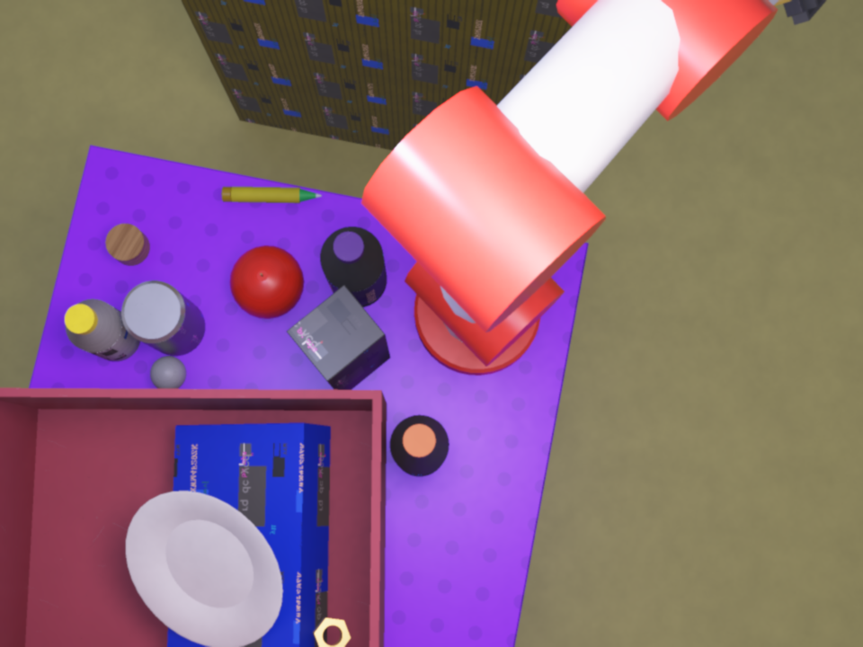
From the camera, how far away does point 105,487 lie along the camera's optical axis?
4.195 feet

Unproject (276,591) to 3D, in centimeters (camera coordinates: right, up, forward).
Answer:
(-15.2, -26.4, 112.9)

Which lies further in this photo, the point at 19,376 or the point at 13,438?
the point at 19,376

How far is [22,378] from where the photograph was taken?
207.0 cm

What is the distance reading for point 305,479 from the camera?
1173mm

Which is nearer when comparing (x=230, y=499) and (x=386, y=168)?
(x=386, y=168)

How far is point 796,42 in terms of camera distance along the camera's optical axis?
217.5 cm

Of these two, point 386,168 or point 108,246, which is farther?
point 108,246

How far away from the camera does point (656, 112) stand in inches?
84.76

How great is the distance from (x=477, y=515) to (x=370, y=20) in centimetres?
69.6

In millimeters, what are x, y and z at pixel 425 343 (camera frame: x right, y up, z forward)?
(-6, -22, 1276)

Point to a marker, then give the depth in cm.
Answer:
(266,194), 131.4 cm

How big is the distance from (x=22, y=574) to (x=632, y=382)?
1173 millimetres

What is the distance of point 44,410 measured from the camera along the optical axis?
129.1cm

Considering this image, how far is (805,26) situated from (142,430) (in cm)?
152.7

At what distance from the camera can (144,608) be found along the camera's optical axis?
126.0 centimetres

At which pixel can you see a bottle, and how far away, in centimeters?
(354, 263), 116.1 centimeters

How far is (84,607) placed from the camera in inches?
49.59

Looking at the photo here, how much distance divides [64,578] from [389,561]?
1.174 feet
